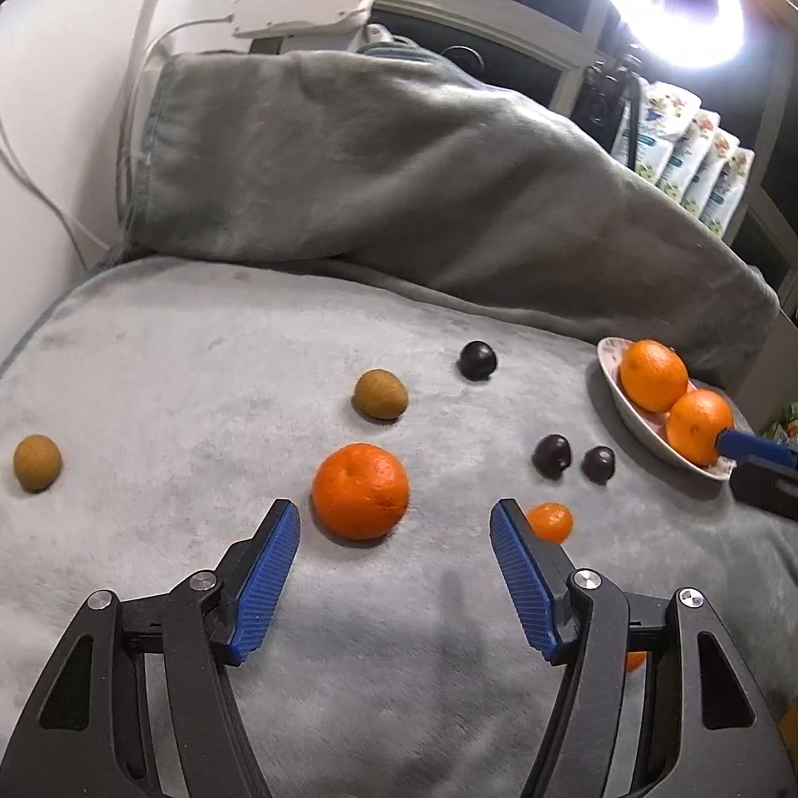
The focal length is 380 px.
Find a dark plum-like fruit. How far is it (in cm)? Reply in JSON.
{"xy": [476, 361], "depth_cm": 25.5}
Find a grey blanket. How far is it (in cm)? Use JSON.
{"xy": [445, 189], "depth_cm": 26.4}
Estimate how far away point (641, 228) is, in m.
0.289
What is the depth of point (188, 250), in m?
0.272
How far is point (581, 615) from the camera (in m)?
0.066
